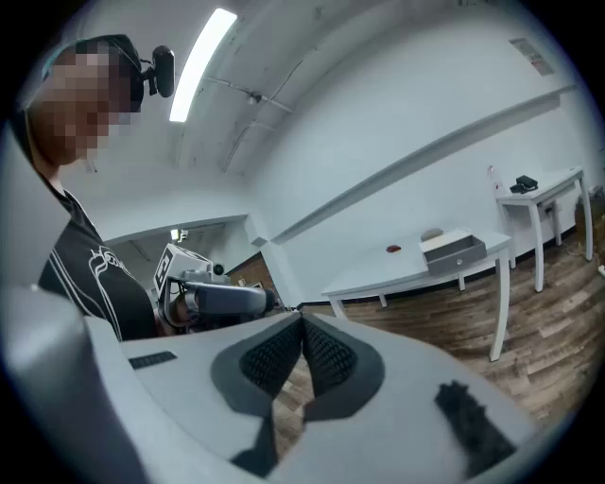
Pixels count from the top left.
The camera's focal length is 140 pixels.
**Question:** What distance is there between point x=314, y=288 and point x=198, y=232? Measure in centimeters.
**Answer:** Approximately 364.0 cm.

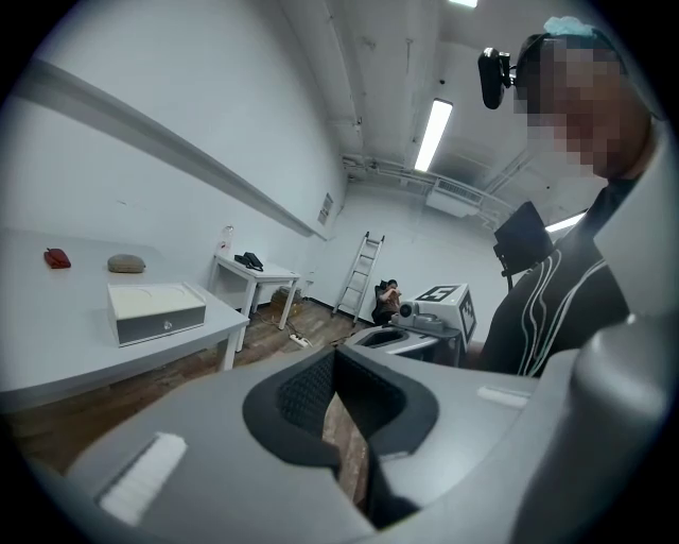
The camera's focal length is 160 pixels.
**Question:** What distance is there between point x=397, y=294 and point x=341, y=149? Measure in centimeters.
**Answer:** Approximately 285.5 cm.

